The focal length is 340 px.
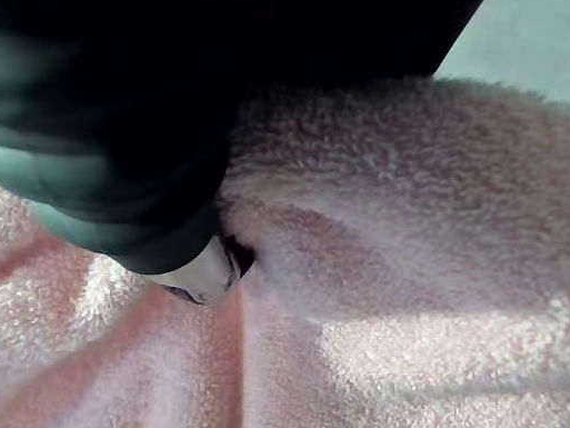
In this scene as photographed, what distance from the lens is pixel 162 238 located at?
0.076 metres

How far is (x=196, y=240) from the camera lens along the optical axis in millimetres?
77

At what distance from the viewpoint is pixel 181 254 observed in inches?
3.03

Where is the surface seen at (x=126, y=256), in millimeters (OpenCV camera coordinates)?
(-37, 10, 75)

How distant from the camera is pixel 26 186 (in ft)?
0.181

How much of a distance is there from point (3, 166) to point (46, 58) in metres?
0.025

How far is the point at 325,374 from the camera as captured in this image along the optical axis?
10.3 cm

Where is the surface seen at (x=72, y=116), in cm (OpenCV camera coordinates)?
(-3.1, -1.4, 4.8)

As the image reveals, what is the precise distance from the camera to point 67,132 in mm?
50

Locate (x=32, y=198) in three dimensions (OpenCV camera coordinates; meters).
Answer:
(-0.045, -0.003, 0.058)

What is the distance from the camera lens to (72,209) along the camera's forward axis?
2.43 inches

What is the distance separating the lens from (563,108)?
119mm

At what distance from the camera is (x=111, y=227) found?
2.69 inches
